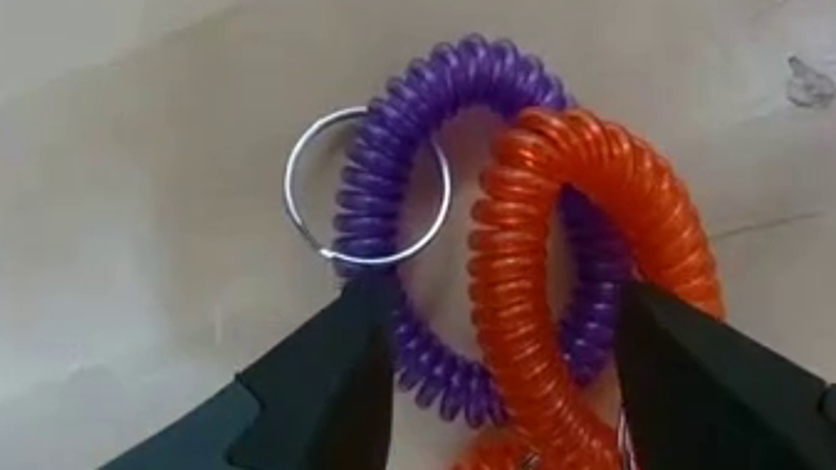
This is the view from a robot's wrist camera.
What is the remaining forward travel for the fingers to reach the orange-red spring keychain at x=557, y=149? Roughly 0.012 m
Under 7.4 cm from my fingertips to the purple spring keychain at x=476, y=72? Yes
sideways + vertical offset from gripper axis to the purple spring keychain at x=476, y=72 0.006 m to the left, then 0.030 m up
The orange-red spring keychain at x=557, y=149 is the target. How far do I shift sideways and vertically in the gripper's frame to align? 0.006 m to the right, then 0.021 m up
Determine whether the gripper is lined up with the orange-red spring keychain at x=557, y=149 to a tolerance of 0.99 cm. No
